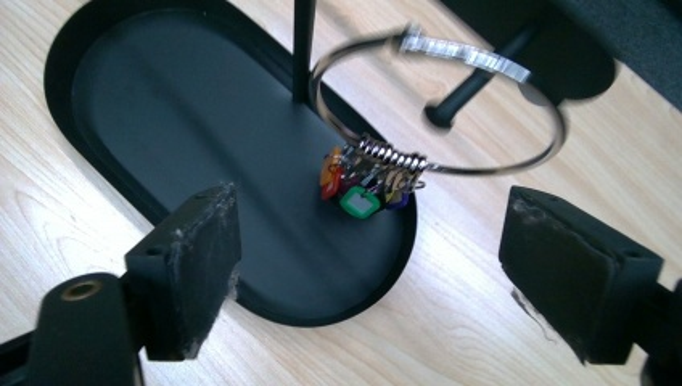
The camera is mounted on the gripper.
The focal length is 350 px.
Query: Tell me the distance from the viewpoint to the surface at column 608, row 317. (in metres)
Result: 0.065 metres
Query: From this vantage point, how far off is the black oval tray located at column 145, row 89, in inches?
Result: 10.7 inches
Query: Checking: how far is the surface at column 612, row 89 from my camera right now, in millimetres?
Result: 340 millimetres
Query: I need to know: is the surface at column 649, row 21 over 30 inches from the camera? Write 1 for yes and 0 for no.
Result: 1
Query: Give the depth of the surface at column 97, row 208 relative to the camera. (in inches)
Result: 9.9 inches
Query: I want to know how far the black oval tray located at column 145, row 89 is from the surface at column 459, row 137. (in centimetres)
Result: 26.0 centimetres
